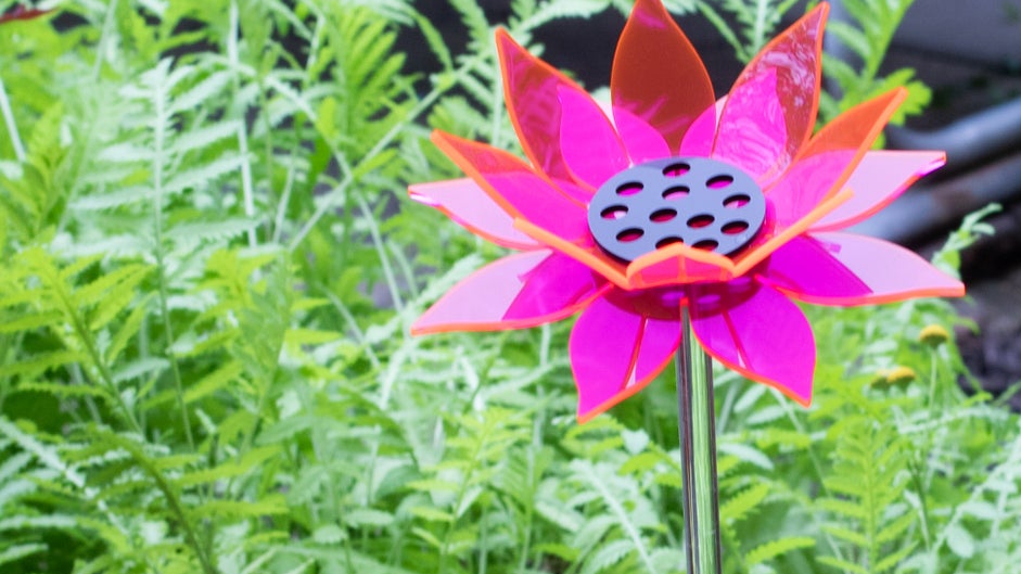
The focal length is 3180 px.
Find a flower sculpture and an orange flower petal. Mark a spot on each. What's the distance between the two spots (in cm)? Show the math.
Flower sculpture: at (681, 211), depth ≈ 96.5 cm
Orange flower petal: at (774, 101), depth ≈ 106.3 cm
Difference in the image plane ≈ 5.0 cm
Depth difference = 106.3 - 96.5 = 9.8 cm
Straight-line distance = √(difference in the image plane² + depth difference²) = √(5.0² + 9.8²) = 11.0 cm
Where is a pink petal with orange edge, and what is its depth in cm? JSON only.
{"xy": [856, 272], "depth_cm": 97.3}
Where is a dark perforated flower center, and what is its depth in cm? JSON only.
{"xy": [677, 208], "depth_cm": 96.6}
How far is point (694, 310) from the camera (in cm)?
95.5
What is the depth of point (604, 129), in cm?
105.8
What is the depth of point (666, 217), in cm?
96.3
